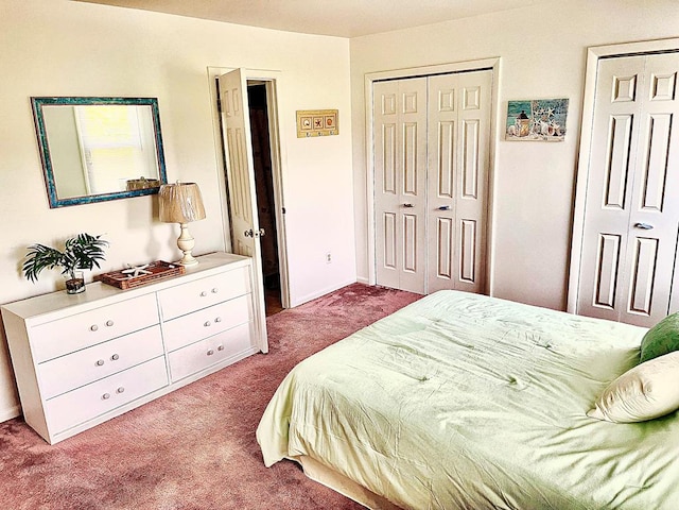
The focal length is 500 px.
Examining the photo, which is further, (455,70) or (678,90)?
(455,70)

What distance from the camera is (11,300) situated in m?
2.89

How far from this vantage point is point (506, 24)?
12.3ft

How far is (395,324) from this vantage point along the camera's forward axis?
273 centimetres

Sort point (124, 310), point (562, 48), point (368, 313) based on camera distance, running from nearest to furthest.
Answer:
point (124, 310) < point (562, 48) < point (368, 313)

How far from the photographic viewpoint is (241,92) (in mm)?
3367

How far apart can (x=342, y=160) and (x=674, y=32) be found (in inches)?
109

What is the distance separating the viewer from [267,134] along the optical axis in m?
4.97

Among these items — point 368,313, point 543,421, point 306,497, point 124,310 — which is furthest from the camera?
point 368,313

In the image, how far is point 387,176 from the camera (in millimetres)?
4777

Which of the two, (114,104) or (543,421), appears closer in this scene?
(543,421)

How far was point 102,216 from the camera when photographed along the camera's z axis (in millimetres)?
3209

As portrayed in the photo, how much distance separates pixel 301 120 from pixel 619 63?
8.06ft

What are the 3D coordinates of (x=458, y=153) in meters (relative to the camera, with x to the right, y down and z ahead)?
(1.02, -0.86, 4.25)

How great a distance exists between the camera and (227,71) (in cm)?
380

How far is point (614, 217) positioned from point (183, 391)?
125 inches

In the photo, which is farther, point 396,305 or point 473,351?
point 396,305

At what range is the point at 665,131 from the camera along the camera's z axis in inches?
128

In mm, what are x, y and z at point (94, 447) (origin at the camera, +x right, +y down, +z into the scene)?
(-1311, 1032, 2672)

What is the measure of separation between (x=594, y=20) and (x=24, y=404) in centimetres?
431

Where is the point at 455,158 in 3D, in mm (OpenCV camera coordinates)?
(997, -824, 4277)

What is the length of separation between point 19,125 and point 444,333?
8.59 feet

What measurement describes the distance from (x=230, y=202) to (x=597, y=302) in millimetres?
2895
